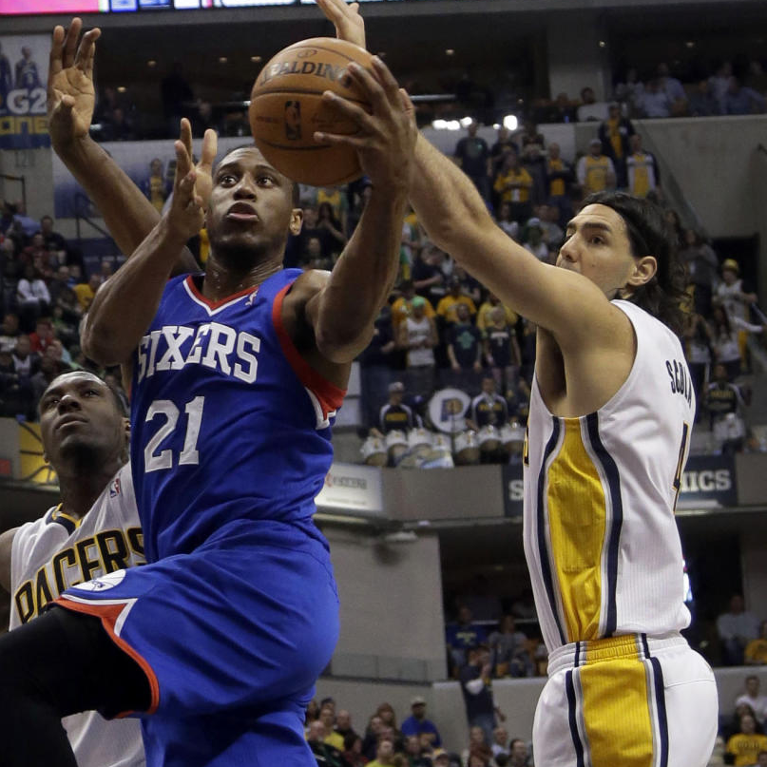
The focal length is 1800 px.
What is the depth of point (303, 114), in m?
4.22
